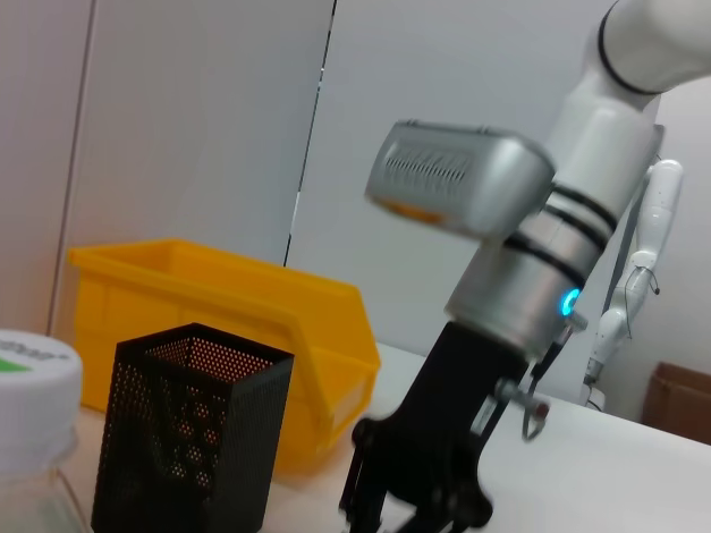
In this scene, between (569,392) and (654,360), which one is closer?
(569,392)

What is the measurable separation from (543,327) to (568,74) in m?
0.52

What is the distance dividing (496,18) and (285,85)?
0.850 ft

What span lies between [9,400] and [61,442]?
1.9 cm

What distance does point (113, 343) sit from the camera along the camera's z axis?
1.660 feet

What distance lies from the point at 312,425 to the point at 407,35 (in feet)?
1.84

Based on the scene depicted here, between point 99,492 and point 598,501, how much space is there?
38.2 cm

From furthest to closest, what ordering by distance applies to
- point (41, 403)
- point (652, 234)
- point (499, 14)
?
point (652, 234) > point (499, 14) > point (41, 403)

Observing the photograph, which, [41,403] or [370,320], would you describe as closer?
[41,403]

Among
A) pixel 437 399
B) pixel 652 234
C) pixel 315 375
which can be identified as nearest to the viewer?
pixel 437 399

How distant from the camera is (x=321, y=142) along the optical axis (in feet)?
2.98

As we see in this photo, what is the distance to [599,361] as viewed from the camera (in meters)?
2.15

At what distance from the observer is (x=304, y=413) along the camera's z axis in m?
0.46

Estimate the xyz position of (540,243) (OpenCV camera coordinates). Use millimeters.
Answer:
(99, -12, 373)

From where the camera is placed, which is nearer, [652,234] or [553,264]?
[553,264]

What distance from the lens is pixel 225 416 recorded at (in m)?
0.34

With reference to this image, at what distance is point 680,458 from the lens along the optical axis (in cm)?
69.2

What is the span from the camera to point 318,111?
0.90 m

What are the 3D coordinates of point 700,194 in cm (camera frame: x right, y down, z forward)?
(128.9, -27.0, 263.3)

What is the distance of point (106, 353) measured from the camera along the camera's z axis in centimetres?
51.0

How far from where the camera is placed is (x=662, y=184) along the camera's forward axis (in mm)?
2215

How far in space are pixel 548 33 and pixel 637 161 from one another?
46.4 centimetres

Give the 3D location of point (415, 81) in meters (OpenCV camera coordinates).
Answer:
(0.074, -0.229, 0.858)
